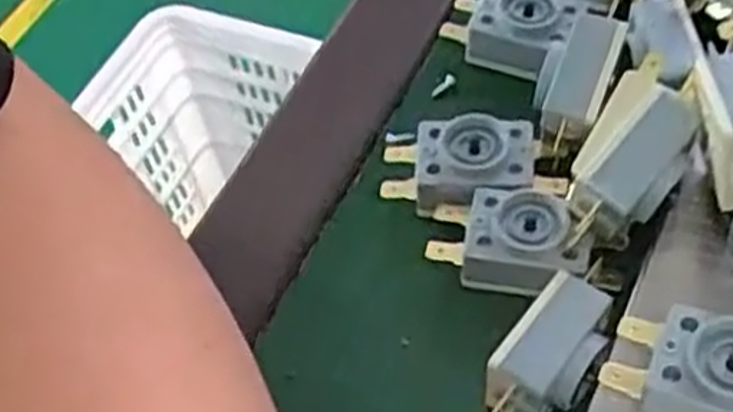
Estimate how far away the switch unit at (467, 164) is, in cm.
30.6
